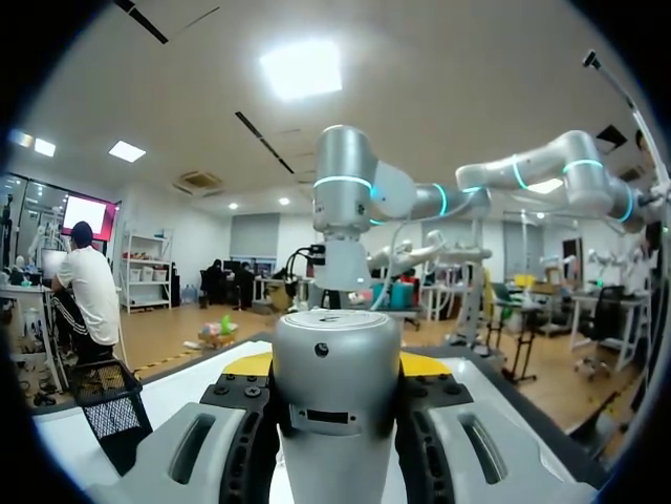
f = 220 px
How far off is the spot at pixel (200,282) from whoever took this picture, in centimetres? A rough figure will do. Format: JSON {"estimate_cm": 466}
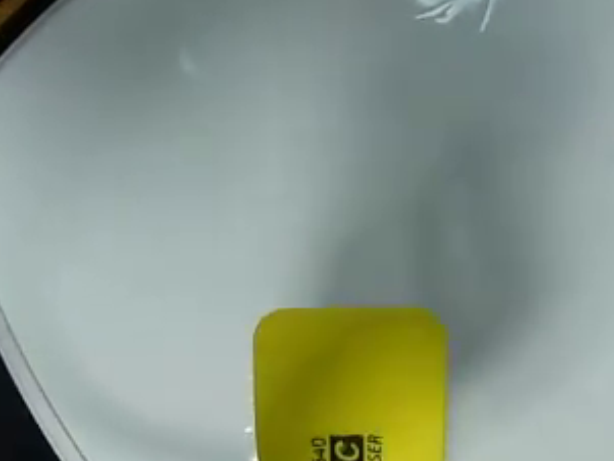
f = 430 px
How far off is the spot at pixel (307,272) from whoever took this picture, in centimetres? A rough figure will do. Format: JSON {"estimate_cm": 18}
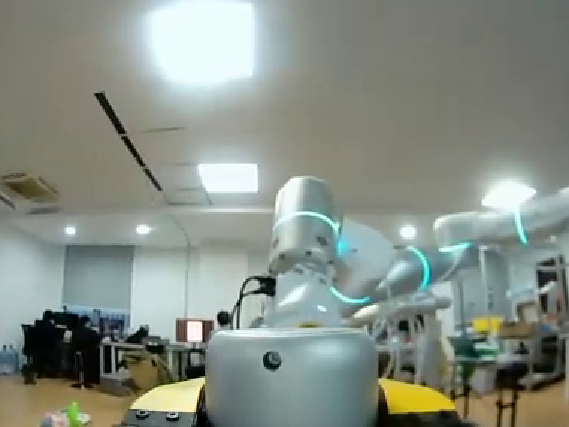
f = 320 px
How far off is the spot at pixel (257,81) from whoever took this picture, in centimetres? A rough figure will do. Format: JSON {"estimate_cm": 207}
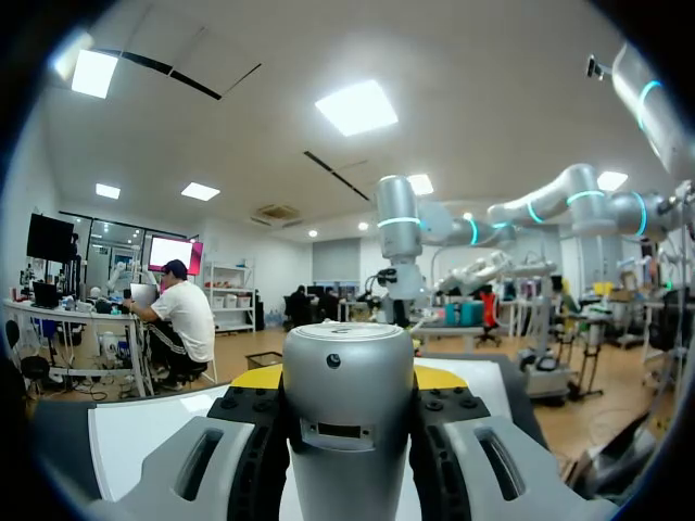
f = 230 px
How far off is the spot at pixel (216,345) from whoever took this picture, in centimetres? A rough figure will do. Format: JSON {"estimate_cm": 325}
